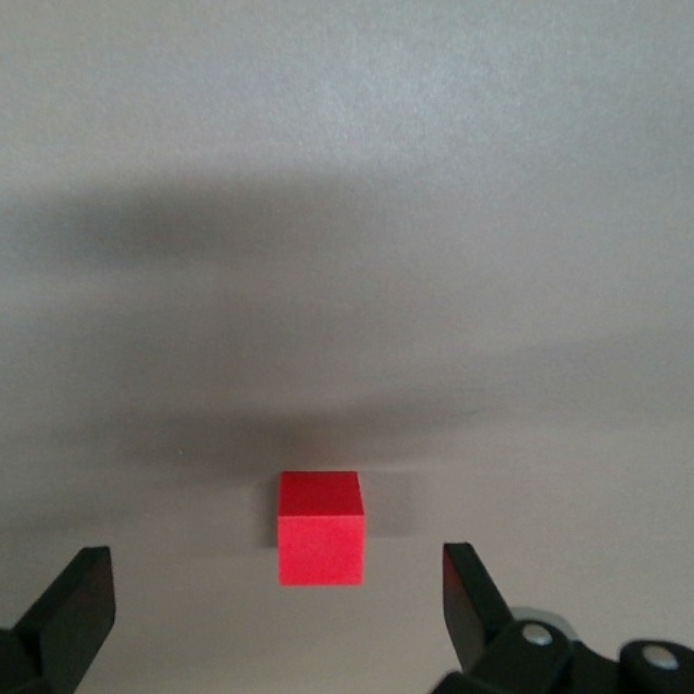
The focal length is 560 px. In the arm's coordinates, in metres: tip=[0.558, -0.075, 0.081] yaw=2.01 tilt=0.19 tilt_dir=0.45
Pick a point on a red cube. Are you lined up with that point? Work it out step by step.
Red cube: at (321, 528)
Spot straight below the gripper: (288, 423)
Gap right in the picture ≈ 0.014 m
Gap up in the picture ≈ -0.033 m
Picture right, in the arm's axes = (cos(yaw), sin(yaw)) = (cos(2.01), sin(2.01)) = (-0.425, 0.905)
Picture up, in the arm's axes = (-sin(yaw), cos(yaw)) = (-0.905, -0.425)
Move = gap right × picture right + gap up × picture up = 0.014 × (-0.425, 0.905) + (-0.033) × (-0.905, -0.425) = (0.024, 0.027) m
New position = tip + move = (0.558, -0.075) + (0.024, 0.027) = (0.582, -0.048) m
Distance to move = √(0.024² + 0.027²) = 0.036 m
Lined up (within 0.02 m)? 0.036 ≥ 0.02, so no
